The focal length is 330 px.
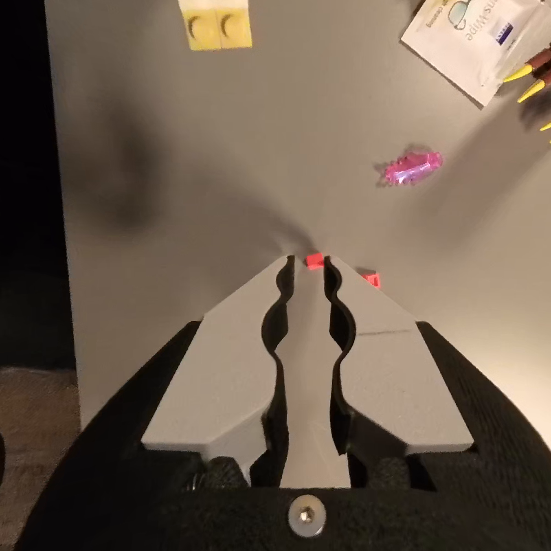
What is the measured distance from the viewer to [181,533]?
1.92 inches

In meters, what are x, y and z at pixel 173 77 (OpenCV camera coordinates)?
(-0.043, -0.087, 0.154)

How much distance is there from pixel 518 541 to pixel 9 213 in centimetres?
28.2

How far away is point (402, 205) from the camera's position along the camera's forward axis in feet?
0.510

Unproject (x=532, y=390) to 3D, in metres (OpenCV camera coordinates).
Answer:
(0.142, 0.063, 0.163)

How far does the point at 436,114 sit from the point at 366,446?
0.497 ft

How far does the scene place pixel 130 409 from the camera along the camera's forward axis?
0.074 metres

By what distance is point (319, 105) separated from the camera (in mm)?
152

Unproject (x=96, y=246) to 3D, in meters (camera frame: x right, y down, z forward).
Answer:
(-0.081, -0.013, 0.164)

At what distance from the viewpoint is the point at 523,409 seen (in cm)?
16.4

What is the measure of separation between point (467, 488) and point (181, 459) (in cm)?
5.2

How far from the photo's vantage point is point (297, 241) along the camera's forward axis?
0.160 meters

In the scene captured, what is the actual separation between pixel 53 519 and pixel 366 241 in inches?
5.60

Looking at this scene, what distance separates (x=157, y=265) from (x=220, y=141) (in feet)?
0.213

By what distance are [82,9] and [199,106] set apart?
0.059m

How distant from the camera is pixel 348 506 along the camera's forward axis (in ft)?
0.160

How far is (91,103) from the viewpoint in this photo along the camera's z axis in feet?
0.514

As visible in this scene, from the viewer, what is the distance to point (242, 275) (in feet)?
0.534
